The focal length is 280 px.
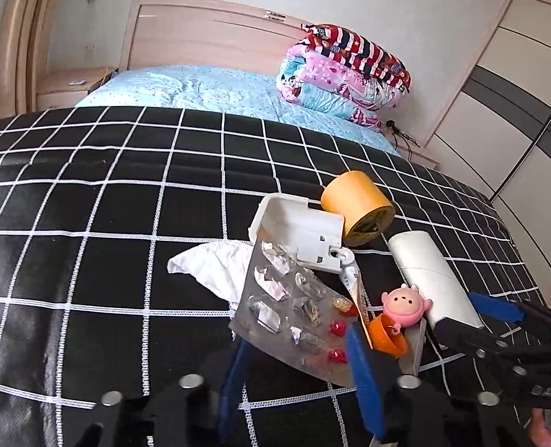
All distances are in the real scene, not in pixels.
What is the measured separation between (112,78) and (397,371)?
1.798 m

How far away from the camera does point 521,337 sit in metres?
0.204

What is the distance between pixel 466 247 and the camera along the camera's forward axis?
0.953 ft

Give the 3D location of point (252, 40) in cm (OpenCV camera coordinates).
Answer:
(-17.0, -117.0, 145.4)

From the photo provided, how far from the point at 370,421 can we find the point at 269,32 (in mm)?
1869

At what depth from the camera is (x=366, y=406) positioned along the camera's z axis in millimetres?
70

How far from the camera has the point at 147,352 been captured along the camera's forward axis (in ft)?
0.378

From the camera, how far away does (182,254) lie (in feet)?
0.499

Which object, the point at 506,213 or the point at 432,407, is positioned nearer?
the point at 432,407

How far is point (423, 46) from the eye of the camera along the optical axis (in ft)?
4.916

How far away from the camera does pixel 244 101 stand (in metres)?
1.161

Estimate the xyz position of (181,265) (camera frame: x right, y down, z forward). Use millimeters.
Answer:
(-54, 23, 150)

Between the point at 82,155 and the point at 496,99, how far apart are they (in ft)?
7.727

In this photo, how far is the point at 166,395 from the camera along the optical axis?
0.064m

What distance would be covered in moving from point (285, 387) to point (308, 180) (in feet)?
0.630

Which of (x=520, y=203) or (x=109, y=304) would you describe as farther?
(x=520, y=203)

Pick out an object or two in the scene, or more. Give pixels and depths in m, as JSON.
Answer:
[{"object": "crumpled tissue", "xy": [212, 269], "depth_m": 0.146}, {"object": "black checked cloth", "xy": [114, 225], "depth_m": 0.162}, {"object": "blister pack", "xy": [288, 309], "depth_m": 0.130}, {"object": "white plastic case", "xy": [297, 233], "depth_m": 0.194}]

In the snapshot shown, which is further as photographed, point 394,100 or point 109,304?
point 394,100
